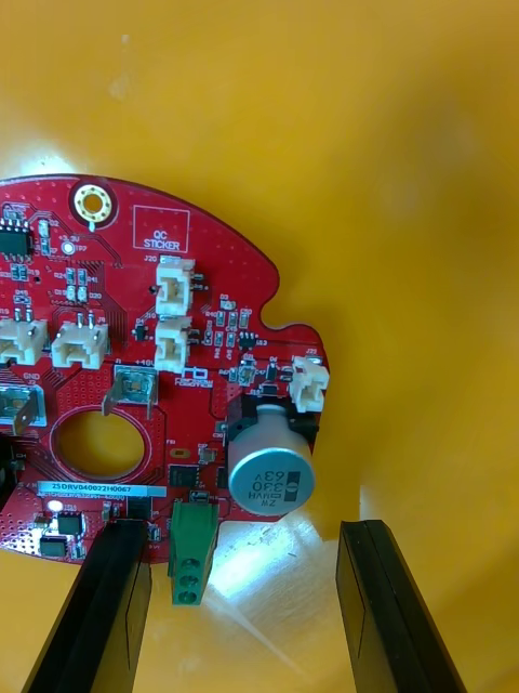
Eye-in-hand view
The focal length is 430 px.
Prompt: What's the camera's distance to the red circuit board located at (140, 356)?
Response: 8.1 cm.

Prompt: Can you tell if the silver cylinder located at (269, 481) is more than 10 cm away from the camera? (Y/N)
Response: N.

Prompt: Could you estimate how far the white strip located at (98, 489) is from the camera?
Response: 9.4 cm.

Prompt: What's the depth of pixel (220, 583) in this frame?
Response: 11.0 cm.

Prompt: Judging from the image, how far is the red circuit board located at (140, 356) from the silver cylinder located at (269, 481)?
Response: 3.3 cm.

